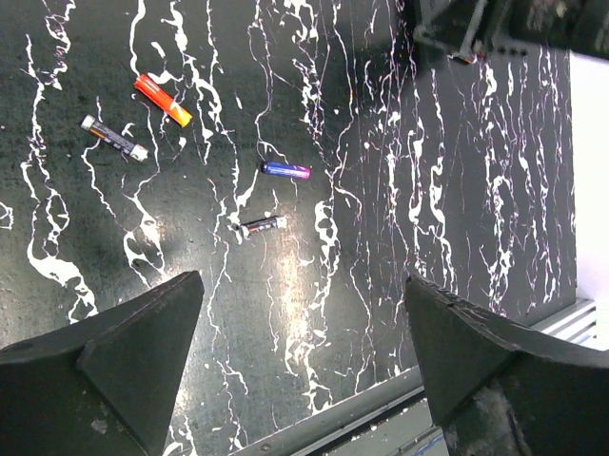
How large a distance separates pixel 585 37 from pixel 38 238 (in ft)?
1.38

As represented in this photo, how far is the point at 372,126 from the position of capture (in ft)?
1.27

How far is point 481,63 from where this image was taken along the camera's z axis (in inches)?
19.56

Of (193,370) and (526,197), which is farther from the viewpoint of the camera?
(526,197)

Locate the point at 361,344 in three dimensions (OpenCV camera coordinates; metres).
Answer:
(0.057, 0.118, 0.386)

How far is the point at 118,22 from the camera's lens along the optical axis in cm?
25.4

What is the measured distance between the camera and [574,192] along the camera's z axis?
666 millimetres

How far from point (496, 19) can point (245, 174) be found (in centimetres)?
26.0

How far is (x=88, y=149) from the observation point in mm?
245

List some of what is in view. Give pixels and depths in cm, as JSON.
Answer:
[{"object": "batteries", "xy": [286, 170], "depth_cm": 32.0}]

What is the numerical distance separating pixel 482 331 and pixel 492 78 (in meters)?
0.53

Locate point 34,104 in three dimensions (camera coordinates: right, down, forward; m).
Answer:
(-0.169, -0.080, 0.229)

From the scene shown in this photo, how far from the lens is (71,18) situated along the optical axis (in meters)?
0.24

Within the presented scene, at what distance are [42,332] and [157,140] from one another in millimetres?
148

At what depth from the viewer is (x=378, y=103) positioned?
1.285 ft

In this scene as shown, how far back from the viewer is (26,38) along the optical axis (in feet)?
0.74

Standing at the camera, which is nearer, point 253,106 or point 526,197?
point 253,106

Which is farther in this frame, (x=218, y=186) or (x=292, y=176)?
(x=292, y=176)
